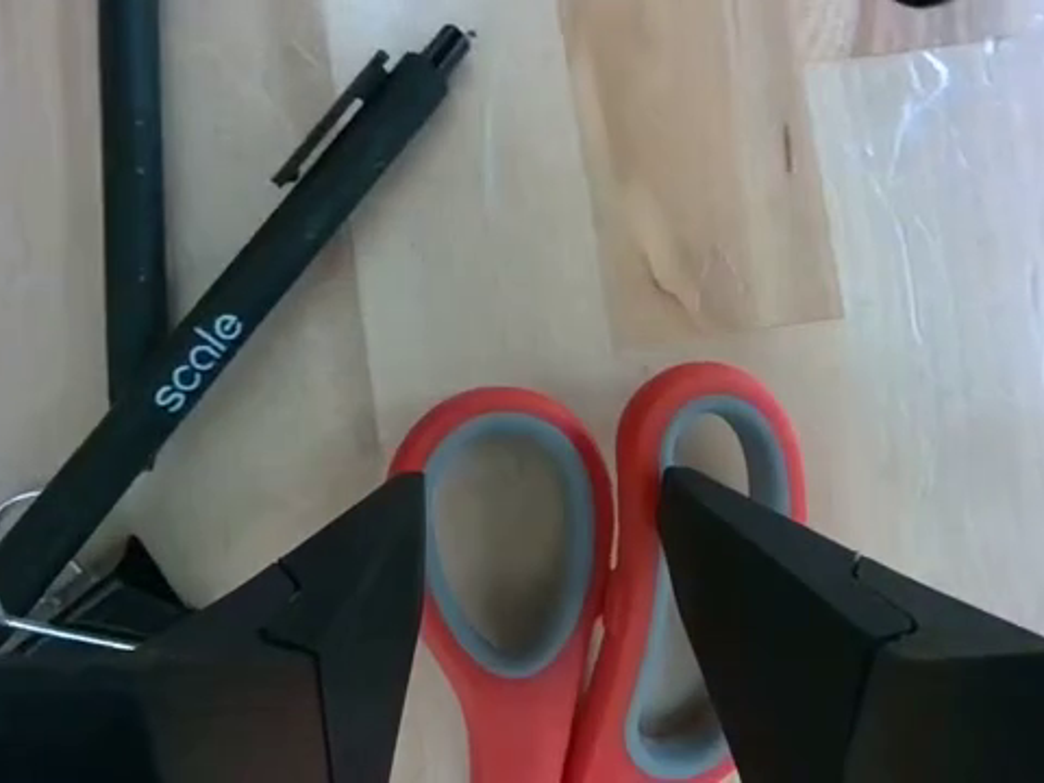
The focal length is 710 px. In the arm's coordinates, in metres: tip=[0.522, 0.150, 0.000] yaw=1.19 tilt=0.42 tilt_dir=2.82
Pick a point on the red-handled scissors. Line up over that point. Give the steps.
Red-handled scissors: at (501, 420)
Where the gripper would land: (561, 508)
Gap right in the picture ≈ -0.009 m
Gap up in the picture ≈ 0.014 m
Picture right, in the arm's axes = (cos(yaw), sin(yaw)) = (cos(1.19), sin(1.19)) = (0.372, 0.928)
Picture up, in the arm's axes = (-sin(yaw), cos(yaw)) = (-0.928, 0.372)
Move = gap right × picture right + gap up × picture up = -0.009 × (0.372, 0.928) + 0.014 × (-0.928, 0.372) = (-0.016, -0.003) m
Target = tip + move = (0.522, 0.150) + (-0.016, -0.003) = (0.506, 0.147) m
Length of the move = √((-0.016)² + (-0.003)²) = 0.016 m
Lined up before moving (within 0.02 m)? 0.016 < 0.02, so yes
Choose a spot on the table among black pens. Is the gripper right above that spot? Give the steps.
Table among black pens: at (216, 359)
Where the gripper would land: (561, 508)
Gap right in the picture ≈ -0.051 m
Gap up in the picture ≈ 0.023 m
Picture right, in the arm's axes = (cos(yaw), sin(yaw)) = (cos(1.19), sin(1.19)) = (0.372, 0.928)
Picture up, in the arm's axes = (-sin(yaw), cos(yaw)) = (-0.928, 0.372)
Move = gap right × picture right + gap up × picture up = -0.051 × (0.372, 0.928) + 0.023 × (-0.928, 0.372) = (-0.040, -0.039) m
Target = tip + move = (0.522, 0.150) + (-0.040, -0.039) = (0.482, 0.111) m
Length of the move = √((-0.040)² + (-0.039)²) = 0.056 m
Lined up (within 0.02 m)? 0.056 ≥ 0.02, so no
